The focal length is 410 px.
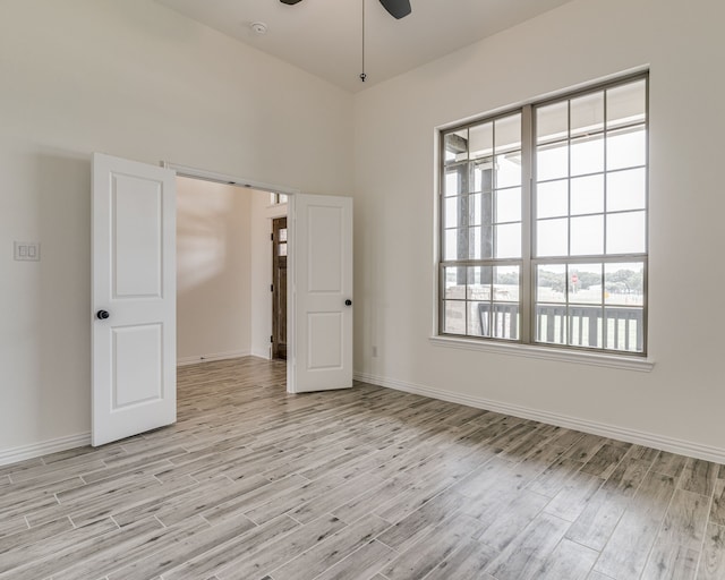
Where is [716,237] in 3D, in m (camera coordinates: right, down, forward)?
(2.39, -0.36, 2.74)

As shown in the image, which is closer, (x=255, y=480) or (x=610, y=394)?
(x=255, y=480)

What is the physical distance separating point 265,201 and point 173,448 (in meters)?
4.20

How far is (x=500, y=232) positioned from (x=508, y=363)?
123 cm

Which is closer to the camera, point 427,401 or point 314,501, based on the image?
point 314,501

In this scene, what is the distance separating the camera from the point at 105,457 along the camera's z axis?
281cm

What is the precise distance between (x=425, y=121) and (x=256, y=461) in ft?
11.9

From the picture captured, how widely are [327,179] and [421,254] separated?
145 centimetres

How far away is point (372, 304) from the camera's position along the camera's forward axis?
4855mm

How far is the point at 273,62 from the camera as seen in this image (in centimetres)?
421

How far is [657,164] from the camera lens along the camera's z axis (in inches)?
116

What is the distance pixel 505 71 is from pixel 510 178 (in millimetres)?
952

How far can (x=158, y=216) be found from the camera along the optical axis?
325 cm

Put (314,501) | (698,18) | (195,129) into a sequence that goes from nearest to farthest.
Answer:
(314,501) < (698,18) < (195,129)

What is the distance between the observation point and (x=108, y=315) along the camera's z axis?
9.71ft

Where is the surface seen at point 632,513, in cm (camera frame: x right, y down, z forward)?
(142, 118, 213)

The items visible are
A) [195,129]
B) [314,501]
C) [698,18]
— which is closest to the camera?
[314,501]

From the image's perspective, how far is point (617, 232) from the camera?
10.6 ft

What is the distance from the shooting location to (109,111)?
10.3 feet

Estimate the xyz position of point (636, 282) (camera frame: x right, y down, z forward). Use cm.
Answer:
(212, -6, 315)

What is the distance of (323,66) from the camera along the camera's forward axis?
438cm

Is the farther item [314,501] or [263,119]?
[263,119]

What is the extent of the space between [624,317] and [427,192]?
2168mm
